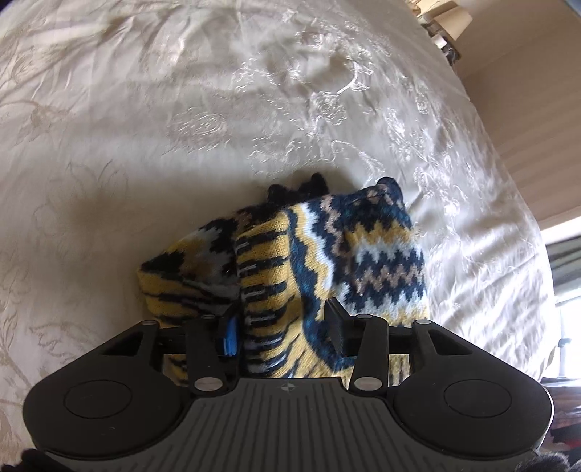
Ranking point (128, 39) and point (426, 355) by depth, the farther comes out as point (128, 39).
Point (289, 248) appears at a camera distance of 6 inches.
Point (454, 44) is at a depth of 50 inches.
Seen from the camera, point (116, 140) lies at a depth of 6 inches.
